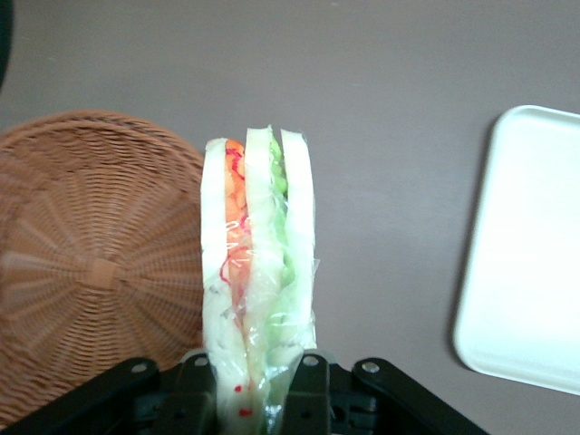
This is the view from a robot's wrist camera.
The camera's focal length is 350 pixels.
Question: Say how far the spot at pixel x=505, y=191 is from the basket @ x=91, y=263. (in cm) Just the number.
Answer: 41.2

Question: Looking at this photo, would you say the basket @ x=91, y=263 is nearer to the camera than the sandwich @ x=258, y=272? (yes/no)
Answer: no

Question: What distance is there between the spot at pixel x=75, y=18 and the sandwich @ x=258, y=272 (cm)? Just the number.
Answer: 39.9

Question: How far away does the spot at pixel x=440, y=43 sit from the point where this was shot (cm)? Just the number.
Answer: 36.2

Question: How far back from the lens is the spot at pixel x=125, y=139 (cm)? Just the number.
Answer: 31.1

